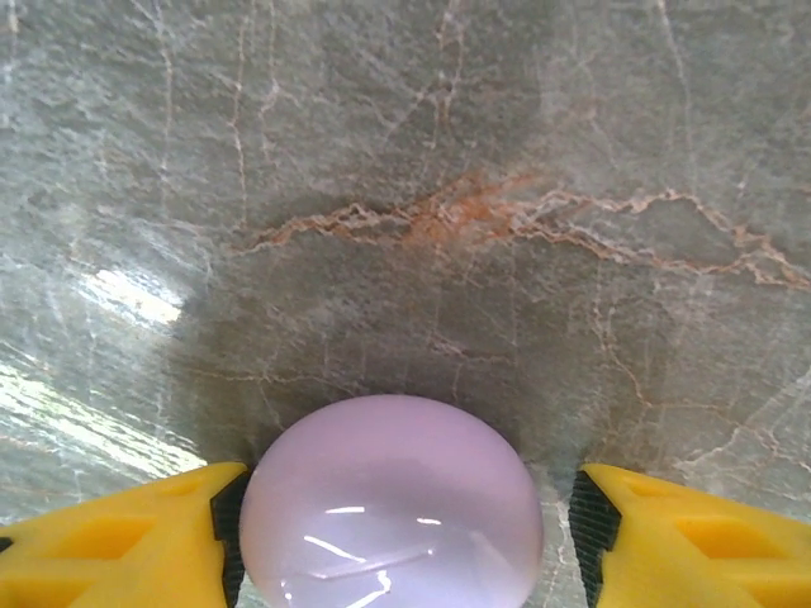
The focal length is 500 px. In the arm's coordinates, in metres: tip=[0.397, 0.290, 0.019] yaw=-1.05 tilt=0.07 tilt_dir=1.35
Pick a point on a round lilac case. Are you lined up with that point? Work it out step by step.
Round lilac case: pixel (390, 507)
Going straight down, the gripper lands at: (412, 486)
Error right in the image ≈ -0.002 m
Error up in the image ≈ 0.014 m (measured in the arm's xy plane; from this camera angle, the point appears below the landing spot)
Image right, in the arm's axes = (cos(yaw), sin(yaw)) = (cos(-1.05), sin(-1.05)) = (0.498, -0.867)
Image up, in the arm's axes = (-sin(yaw), cos(yaw)) = (0.867, 0.498)
Move = error right × image right + error up × image up = -0.002 × (0.498, -0.867) + 0.014 × (0.867, 0.498) = (0.011, 0.009) m
Goal = tip + move = (0.397, 0.290) + (0.011, 0.009) = (0.408, 0.299) m
Length of the move = √(0.011² + 0.009²) = 0.014 m
Lined up (within 0.02 m)? 0.014 < 0.02, so yes
